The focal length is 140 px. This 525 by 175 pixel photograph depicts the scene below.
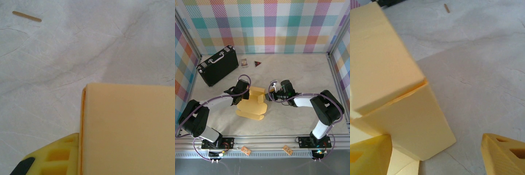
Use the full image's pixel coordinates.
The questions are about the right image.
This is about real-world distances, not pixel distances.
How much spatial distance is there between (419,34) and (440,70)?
0.11m

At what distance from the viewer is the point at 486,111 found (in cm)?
15.5

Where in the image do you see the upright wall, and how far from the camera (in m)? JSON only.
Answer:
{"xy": [381, 62], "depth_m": 0.084}

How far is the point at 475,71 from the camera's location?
18.6 centimetres

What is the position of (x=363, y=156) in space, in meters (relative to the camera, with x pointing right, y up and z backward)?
(-0.034, -0.031, -0.064)

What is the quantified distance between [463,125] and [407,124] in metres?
0.08

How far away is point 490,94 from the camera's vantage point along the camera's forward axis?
0.534ft

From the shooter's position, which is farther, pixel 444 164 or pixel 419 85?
pixel 444 164

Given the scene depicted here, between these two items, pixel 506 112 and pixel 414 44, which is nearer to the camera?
pixel 506 112

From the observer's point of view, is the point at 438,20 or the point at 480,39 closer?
the point at 480,39

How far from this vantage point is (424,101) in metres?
0.08

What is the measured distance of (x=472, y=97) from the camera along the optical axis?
0.555ft

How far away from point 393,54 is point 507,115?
12.3 cm

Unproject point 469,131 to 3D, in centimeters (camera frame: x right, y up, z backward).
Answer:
(3.3, -4.6, -15.0)

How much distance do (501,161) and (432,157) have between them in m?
0.10

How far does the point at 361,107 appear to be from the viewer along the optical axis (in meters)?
0.07

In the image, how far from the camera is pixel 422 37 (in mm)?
269

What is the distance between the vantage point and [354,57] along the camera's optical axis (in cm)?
9.1
